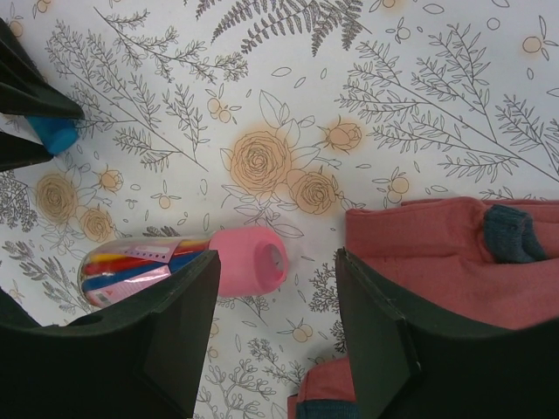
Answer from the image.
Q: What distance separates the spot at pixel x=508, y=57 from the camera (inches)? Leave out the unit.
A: 7.1
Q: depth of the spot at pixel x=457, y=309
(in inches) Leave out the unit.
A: 7.4
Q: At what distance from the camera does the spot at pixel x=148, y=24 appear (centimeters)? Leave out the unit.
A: 22.8
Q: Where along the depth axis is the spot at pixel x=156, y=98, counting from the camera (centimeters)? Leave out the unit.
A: 23.5
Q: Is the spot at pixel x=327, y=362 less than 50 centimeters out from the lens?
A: yes
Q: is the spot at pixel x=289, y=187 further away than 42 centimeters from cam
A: no
